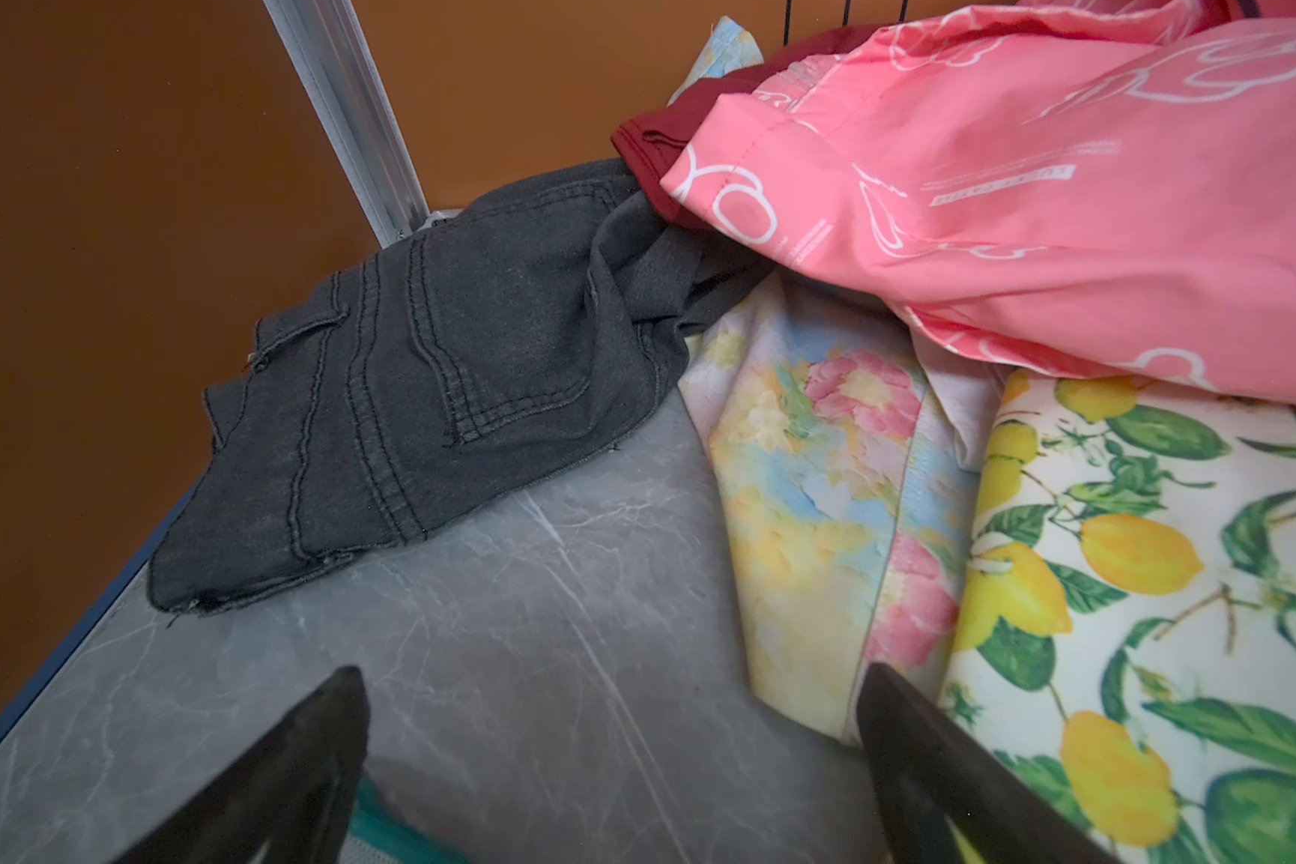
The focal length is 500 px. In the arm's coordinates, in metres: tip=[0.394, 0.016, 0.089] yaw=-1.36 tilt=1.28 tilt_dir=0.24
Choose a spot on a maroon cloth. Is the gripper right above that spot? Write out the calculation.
Maroon cloth: at (660, 131)
Going straight down, the gripper lands at: (645, 796)
Error right in the picture ≈ 0.029 m
Error up in the picture ≈ 0.239 m
Picture right, in the arm's axes = (cos(yaw), sin(yaw)) = (cos(-1.36), sin(-1.36)) = (0.209, -0.978)
Picture up, in the arm's axes = (-sin(yaw), cos(yaw)) = (0.978, 0.209)
Move = error right * picture right + error up * picture up = 0.029 * (0.209, -0.978) + 0.239 * (0.978, 0.209) = (0.240, 0.022) m
Target = tip + move = (0.394, 0.016) + (0.240, 0.022) = (0.634, 0.038) m
Distance to move = sqrt(0.240^2 + 0.022^2) = 0.241 m
Lined up (within 0.02 m)? 0.241 >= 0.02, so no
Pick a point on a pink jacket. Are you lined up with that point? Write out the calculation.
Pink jacket: at (1042, 198)
Going straight down, the gripper lands at: (645, 796)
Error right in the picture ≈ 0.139 m
Error up in the picture ≈ 0.120 m
Picture right, in the arm's axes = (cos(yaw), sin(yaw)) = (cos(-1.36), sin(-1.36)) = (0.209, -0.978)
Picture up, in the arm's axes = (-sin(yaw), cos(yaw)) = (0.978, 0.209)
Move = error right * picture right + error up * picture up = 0.139 * (0.209, -0.978) + 0.120 * (0.978, 0.209) = (0.146, -0.111) m
Target = tip + move = (0.394, 0.016) + (0.146, -0.111) = (0.540, -0.095) m
Distance to move = sqrt(0.146^2 + (-0.111)^2) = 0.183 m
Lined up (within 0.02 m)? 0.183 >= 0.02, so no
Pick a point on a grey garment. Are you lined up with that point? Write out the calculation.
Grey garment: at (458, 356)
Going straight down, the gripper lands at: (645, 796)
Error right in the picture ≈ -0.068 m
Error up in the picture ≈ 0.139 m
Picture right, in the arm's axes = (cos(yaw), sin(yaw)) = (cos(-1.36), sin(-1.36)) = (0.209, -0.978)
Picture up, in the arm's axes = (-sin(yaw), cos(yaw)) = (0.978, 0.209)
Move = error right * picture right + error up * picture up = -0.068 * (0.209, -0.978) + 0.139 * (0.978, 0.209) = (0.122, 0.096) m
Target = tip + move = (0.394, 0.016) + (0.122, 0.096) = (0.516, 0.112) m
Distance to move = sqrt(0.122^2 + 0.096^2) = 0.155 m
Lined up (within 0.02 m)? 0.155 >= 0.02, so no
